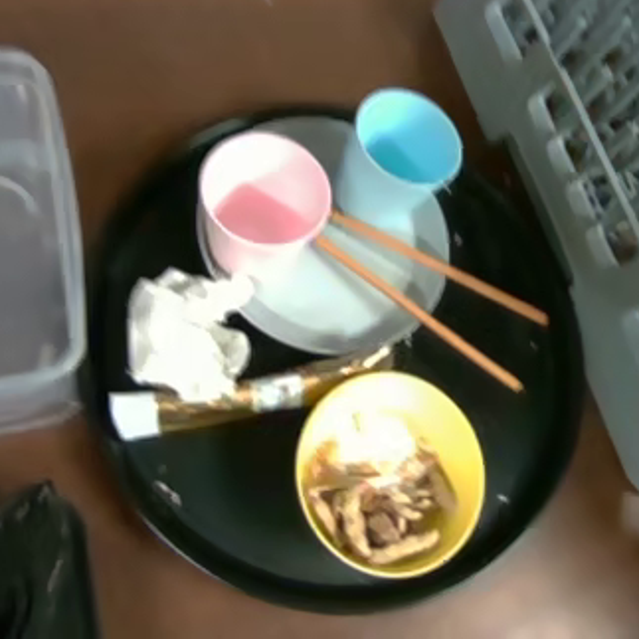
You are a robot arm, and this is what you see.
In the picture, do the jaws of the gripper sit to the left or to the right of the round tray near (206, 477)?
Right
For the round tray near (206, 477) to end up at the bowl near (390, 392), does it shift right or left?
Right
